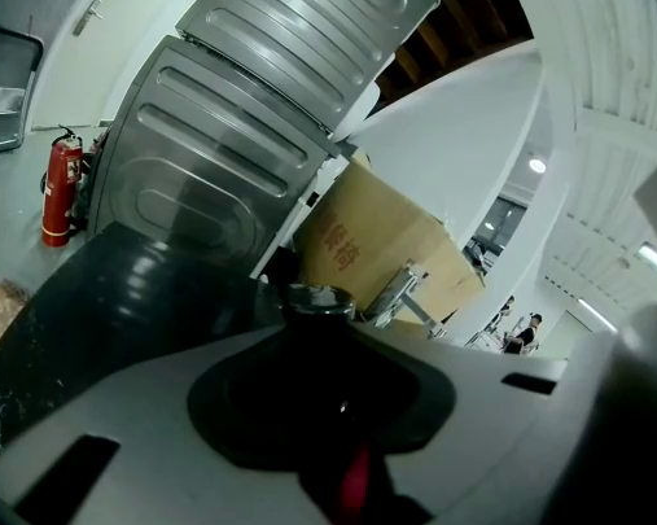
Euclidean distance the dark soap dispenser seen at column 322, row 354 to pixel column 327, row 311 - 2 cm.
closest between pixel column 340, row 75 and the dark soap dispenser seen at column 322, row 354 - The dark soap dispenser seen at column 322, row 354.
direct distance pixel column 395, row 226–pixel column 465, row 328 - 143 cm.
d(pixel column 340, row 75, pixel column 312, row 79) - 7 cm.
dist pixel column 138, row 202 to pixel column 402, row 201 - 68 cm.
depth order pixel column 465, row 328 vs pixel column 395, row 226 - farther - Pixel column 465, row 328.
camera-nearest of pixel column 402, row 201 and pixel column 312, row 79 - Pixel column 312, row 79.
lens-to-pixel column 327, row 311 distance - 9 cm.
